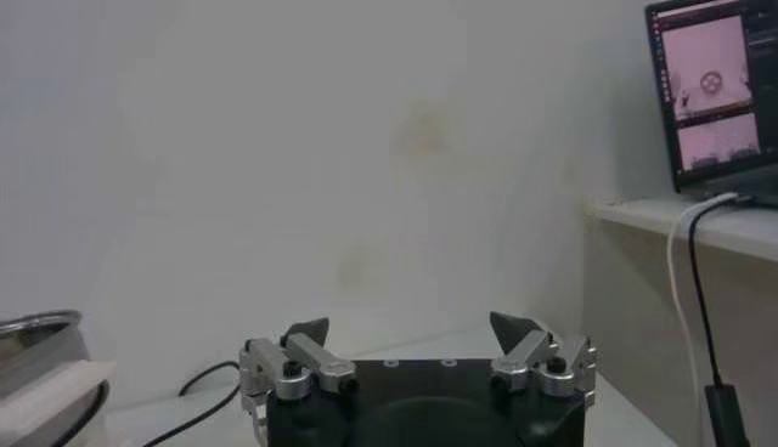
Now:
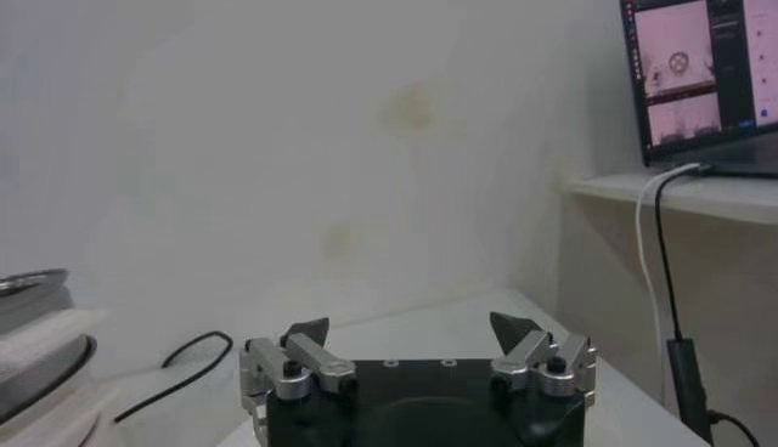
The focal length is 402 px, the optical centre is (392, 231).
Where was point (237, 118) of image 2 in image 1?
[253, 148]
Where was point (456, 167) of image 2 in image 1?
[475, 193]
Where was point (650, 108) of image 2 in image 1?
[681, 131]
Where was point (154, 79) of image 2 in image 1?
[172, 111]
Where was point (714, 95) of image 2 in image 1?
[751, 115]
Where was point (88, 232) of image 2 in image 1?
[108, 262]
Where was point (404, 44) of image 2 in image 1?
[420, 70]
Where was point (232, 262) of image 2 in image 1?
[248, 292]
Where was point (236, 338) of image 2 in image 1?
hidden
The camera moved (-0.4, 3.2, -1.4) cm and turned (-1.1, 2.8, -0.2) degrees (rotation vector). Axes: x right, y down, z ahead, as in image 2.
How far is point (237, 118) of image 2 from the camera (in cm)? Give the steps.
Same point in image 1: (253, 148)
Lens distortion: small
With the camera's turn undone = (253, 148) rotated by (1.1, -2.8, 0.2) degrees = (230, 138)
Disparity in y = 138 − 118 = 20 px
Pixels from centre = 138 − 231 = -93 px
Depth = (focal length × move down − pixels from centre × move ahead) / disparity = (402 × 3.2 − (-93) × (-1.4)) / 20 = (1286.4 − 130.2) / 20 = 1156.2 / 20 = 57.8 cm
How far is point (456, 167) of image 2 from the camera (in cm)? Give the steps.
Same point in image 1: (475, 193)
Lens distortion: small
With the camera's turn undone = (475, 193) rotated by (1.1, -2.8, 0.2) degrees = (455, 186)
Disparity in y = 186 − 167 = 19 px
Pixels from centre = 186 − 231 = -45 px
Depth = (focal length × move down − pixels from centre × move ahead) / disparity = (402 × 3.2 − (-45) × (-1.4)) / 19 = (1286.4 − 63) / 19 = 1223.4 / 19 = 64.4 cm
